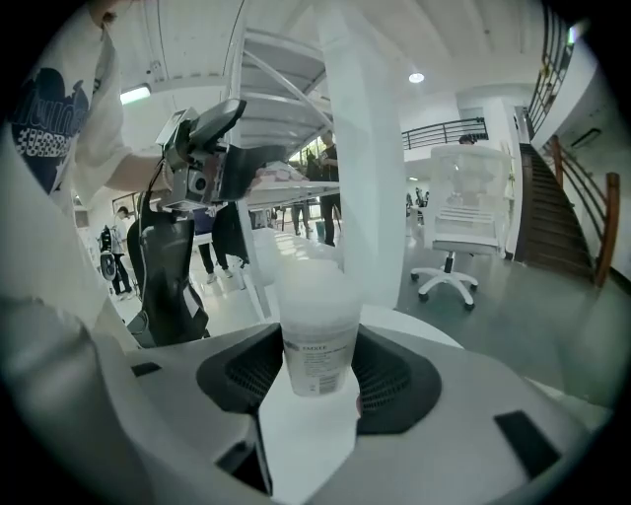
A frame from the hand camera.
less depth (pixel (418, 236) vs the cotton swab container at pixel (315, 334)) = cotton swab container at pixel (315, 334)
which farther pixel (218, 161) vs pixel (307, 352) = pixel (218, 161)
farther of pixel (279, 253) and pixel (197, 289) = pixel (197, 289)
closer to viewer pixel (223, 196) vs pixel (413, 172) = pixel (223, 196)
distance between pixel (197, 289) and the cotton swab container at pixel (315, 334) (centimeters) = 263.2
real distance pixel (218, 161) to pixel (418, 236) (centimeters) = 108.1
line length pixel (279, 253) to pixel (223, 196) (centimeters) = 83.7
